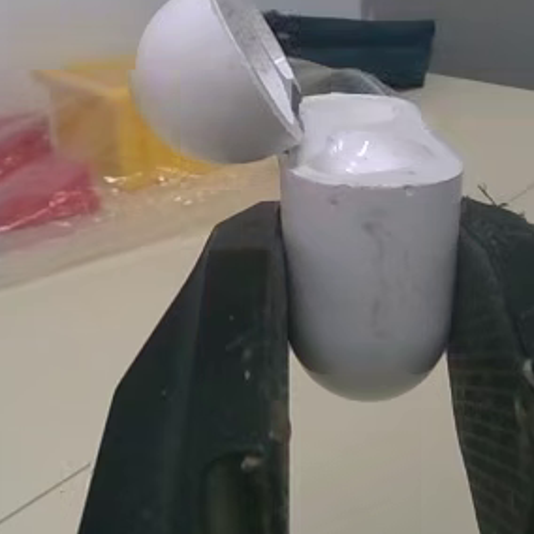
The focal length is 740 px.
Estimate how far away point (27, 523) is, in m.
0.247
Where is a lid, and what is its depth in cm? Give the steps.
Pixel: (215, 83)
Opposite edges: (167, 4), (256, 159)
Span in pixels = √((256 − 167)² + (159 − 4)²) = 179 px
True span ≈ 2.0 cm
Depth = focal length × true span / span in pixels = 740 × 2.0 / 179 = 8.3 cm
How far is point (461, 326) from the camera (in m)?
0.081
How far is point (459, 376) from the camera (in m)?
0.081
